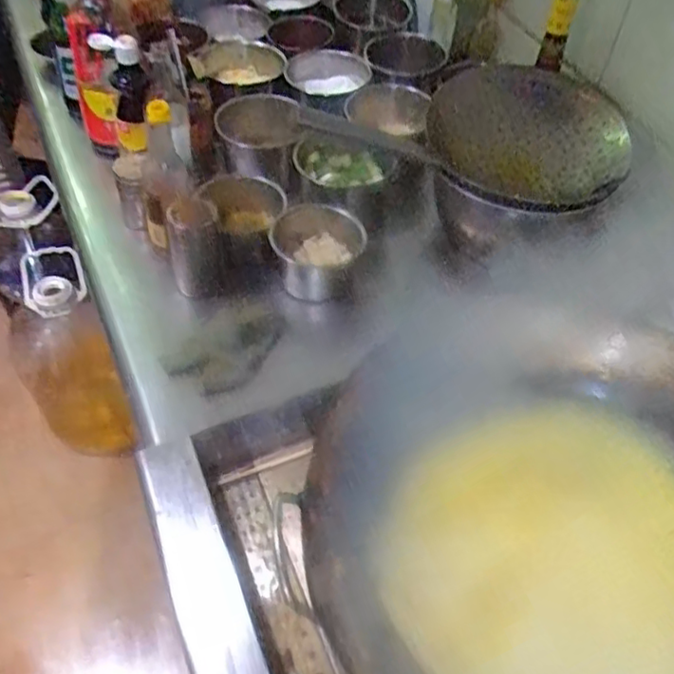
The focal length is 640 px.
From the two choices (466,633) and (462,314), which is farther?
(462,314)

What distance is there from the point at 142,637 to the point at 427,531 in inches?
42.60

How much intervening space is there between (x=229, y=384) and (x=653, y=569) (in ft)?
1.725

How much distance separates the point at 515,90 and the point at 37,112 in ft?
2.738

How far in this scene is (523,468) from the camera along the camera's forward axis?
62.3 cm

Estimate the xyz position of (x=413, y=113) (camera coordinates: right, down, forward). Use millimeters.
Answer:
(133, -390, 1126)

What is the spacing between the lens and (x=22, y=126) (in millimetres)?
1279

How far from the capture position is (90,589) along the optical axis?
4.778 ft

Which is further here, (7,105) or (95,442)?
(95,442)

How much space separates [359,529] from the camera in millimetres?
562

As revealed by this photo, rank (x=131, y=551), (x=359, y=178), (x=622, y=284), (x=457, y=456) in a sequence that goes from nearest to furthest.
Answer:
(x=457, y=456)
(x=622, y=284)
(x=359, y=178)
(x=131, y=551)

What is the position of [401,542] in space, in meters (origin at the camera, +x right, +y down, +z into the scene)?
(0.056, 0.179, 0.562)

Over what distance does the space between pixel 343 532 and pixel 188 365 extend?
1.246 ft

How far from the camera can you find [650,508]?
614 millimetres

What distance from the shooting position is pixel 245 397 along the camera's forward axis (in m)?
0.855

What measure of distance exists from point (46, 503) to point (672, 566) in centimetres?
141.3

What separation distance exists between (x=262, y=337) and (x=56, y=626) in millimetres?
967

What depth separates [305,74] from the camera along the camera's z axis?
1126 mm

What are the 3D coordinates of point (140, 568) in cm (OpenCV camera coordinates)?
(-45.1, 53.0, 147.8)

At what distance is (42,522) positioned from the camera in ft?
5.038

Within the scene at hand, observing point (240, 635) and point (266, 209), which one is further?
point (266, 209)

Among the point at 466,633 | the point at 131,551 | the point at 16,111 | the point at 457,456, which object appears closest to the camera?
the point at 466,633

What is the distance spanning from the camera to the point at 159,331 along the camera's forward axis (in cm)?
91.2
